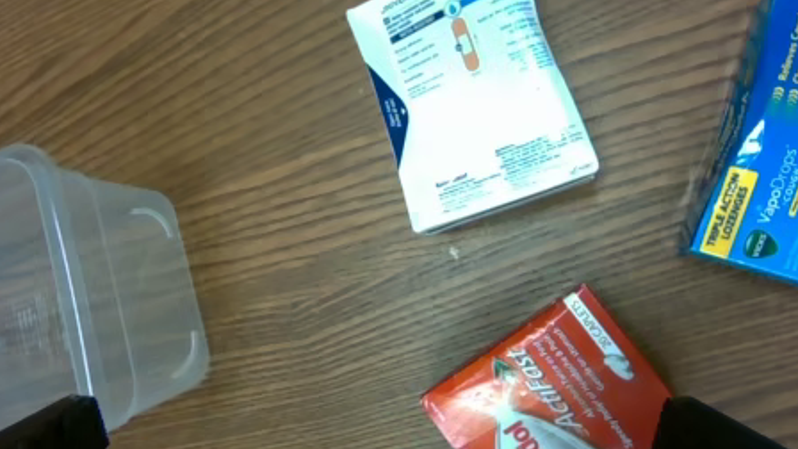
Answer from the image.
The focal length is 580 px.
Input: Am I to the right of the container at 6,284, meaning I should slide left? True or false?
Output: True
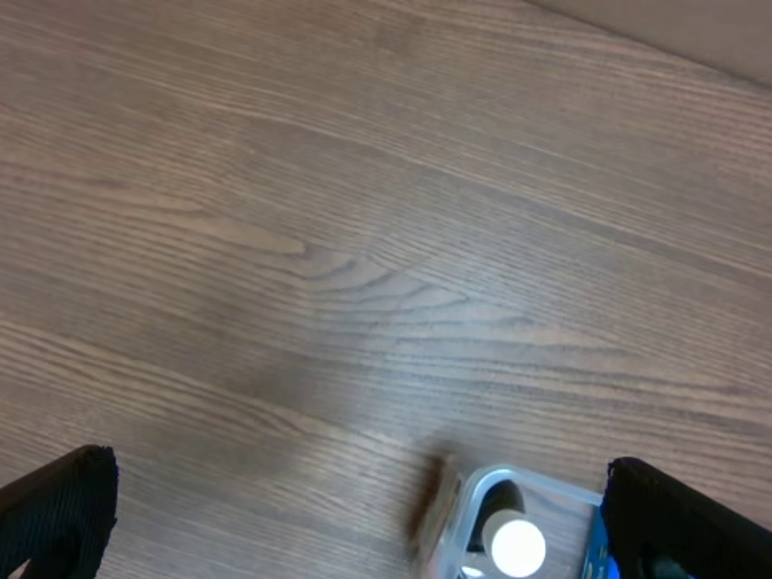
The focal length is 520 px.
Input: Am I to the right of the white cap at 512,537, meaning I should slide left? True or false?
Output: False
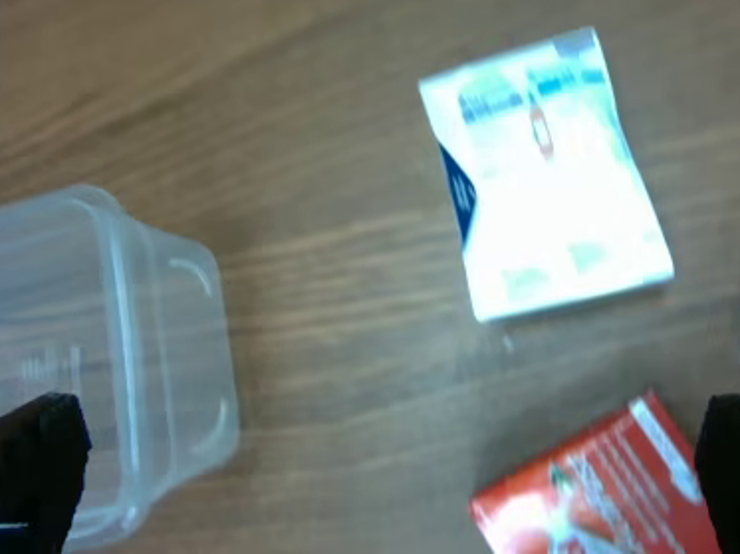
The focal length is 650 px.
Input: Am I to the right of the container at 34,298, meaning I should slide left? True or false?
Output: True
